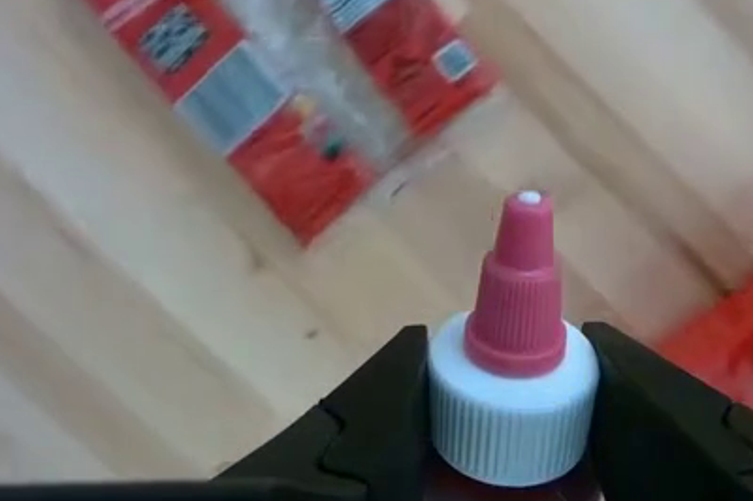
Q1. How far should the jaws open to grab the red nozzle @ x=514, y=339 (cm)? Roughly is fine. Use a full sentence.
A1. To fit around the red nozzle @ x=514, y=339, the fingers should spread 1 centimeter.

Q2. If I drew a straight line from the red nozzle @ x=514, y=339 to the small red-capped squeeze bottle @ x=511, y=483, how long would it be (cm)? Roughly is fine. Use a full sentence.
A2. Between the red nozzle @ x=514, y=339 and the small red-capped squeeze bottle @ x=511, y=483, the distance is 2 centimeters.

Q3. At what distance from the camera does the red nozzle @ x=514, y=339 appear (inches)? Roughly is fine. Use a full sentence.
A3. The estimated depth of the red nozzle @ x=514, y=339 from the camera is 4 inches.

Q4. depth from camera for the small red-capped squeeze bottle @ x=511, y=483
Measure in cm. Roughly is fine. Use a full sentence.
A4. Looking through the camera, the small red-capped squeeze bottle @ x=511, y=483 is about 9 centimeters away.

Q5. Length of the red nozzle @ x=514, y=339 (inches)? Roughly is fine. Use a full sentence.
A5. The span of the red nozzle @ x=514, y=339 along its longest direction is 1 inch.

